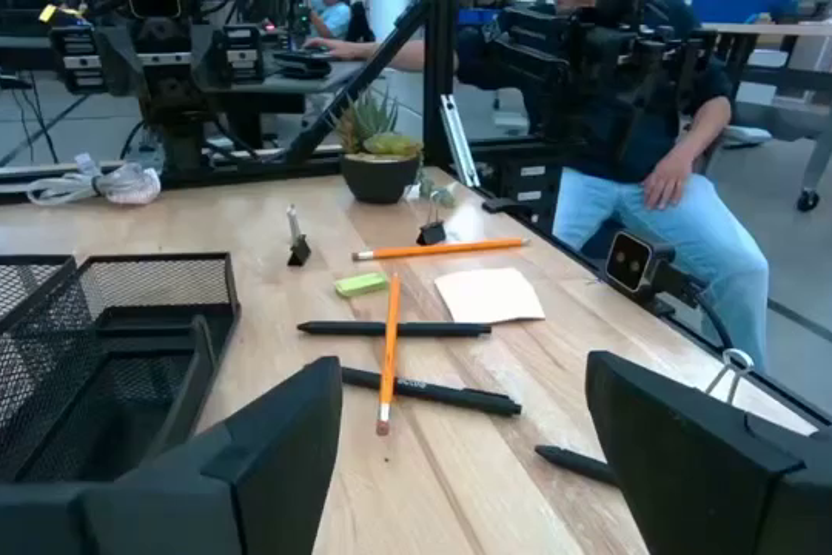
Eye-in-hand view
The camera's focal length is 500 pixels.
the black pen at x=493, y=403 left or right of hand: right
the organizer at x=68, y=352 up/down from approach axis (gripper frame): down: 2.9 inches
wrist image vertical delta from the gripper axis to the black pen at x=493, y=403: down: 4.6 inches
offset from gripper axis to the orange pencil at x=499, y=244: right: 3.1 inches and down: 3.4 inches
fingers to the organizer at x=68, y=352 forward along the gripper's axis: 5.8 inches
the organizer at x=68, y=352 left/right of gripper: left
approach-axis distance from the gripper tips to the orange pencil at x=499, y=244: 16.0 inches
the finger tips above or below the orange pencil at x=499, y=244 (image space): below
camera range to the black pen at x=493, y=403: 12.0 inches
